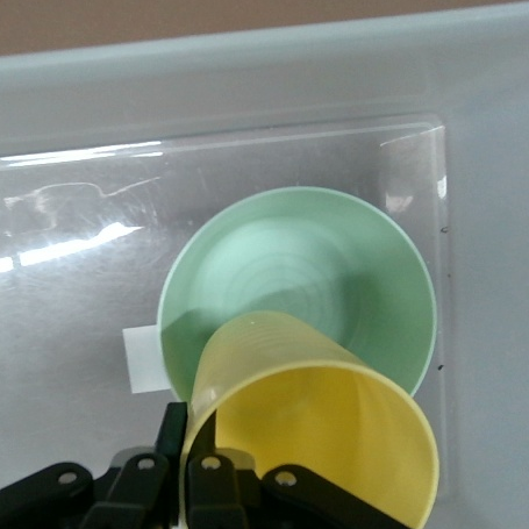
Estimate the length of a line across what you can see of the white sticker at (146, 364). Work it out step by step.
True span ≈ 3.5 cm
Endpoints: (141, 327), (151, 390)
Apparent span = √((151 − 141)² + (390 − 327)²) = 64 px
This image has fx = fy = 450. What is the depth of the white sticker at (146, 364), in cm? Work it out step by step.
Depth = focal length × true span ÷ apparent span = 450 × 3.5 ÷ 64 = 24.6 cm
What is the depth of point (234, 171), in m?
0.226
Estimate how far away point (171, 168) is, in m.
0.224
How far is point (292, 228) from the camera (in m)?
0.232
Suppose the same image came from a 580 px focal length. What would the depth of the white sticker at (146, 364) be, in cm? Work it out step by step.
Depth = focal length × true span ÷ apparent span = 580 × 3.5 ÷ 64 = 31.7 cm
